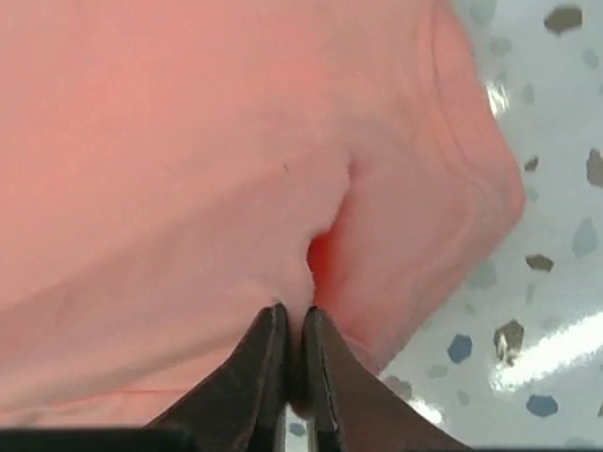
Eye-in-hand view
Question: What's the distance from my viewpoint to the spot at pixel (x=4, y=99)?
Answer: Somewhere near 36.1 cm.

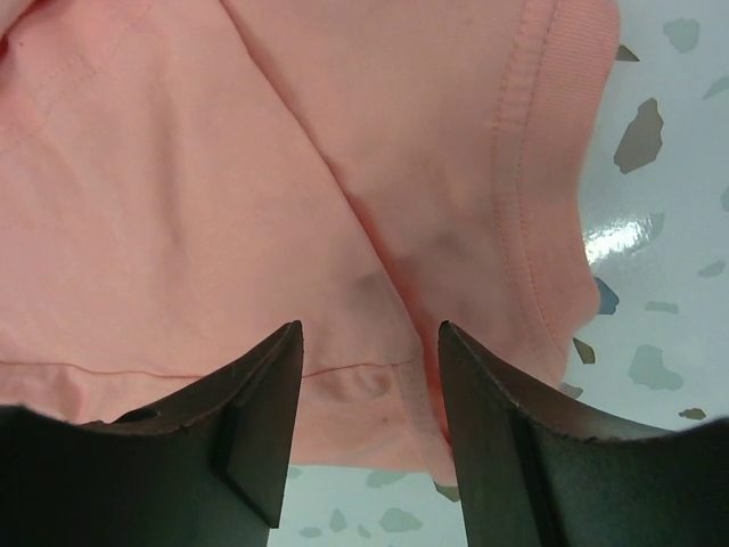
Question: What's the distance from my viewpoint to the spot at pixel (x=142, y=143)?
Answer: Somewhere near 17.4 cm.

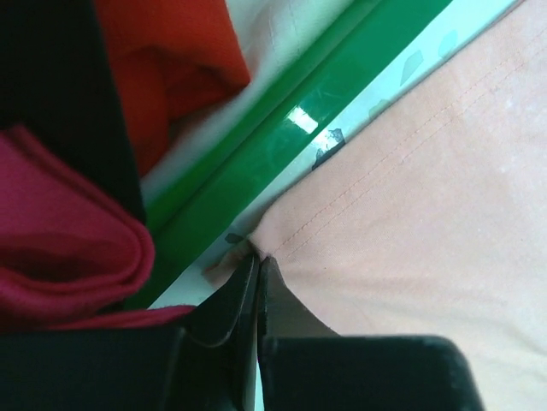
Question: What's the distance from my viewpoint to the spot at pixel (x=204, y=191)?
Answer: Somewhere near 12.2 cm.

